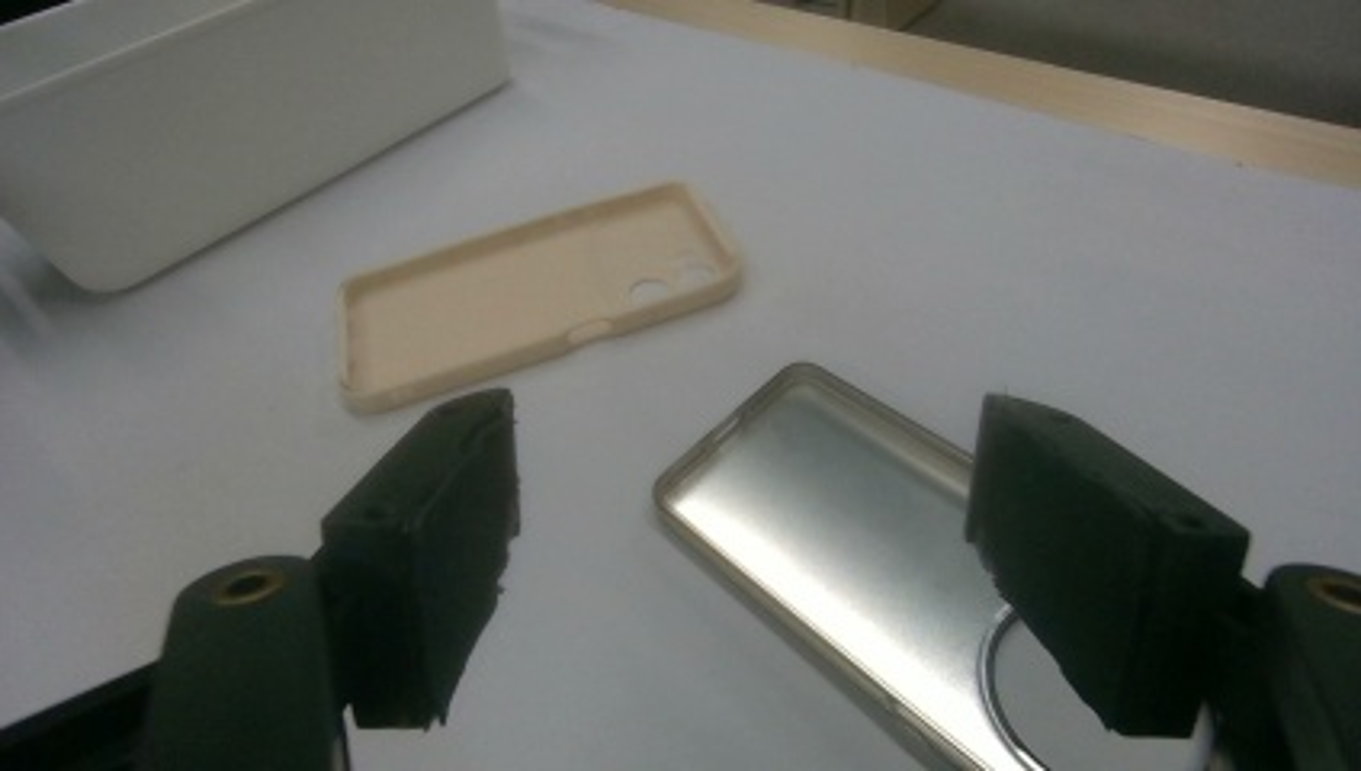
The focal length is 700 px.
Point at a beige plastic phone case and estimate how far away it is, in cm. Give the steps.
Pixel: (589, 274)
Opposite edges: (341, 352), (724, 233)
Span in pixels = √((724 − 341)² + (352 − 233)²) = 401 px
True span ≈ 17.1 cm
Distance from the camera = focal length × true span ÷ span in pixels = 700 × 17.1 ÷ 401 = 29.9 cm
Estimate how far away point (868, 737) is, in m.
0.18
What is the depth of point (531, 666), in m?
0.20
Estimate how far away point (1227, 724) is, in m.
0.06
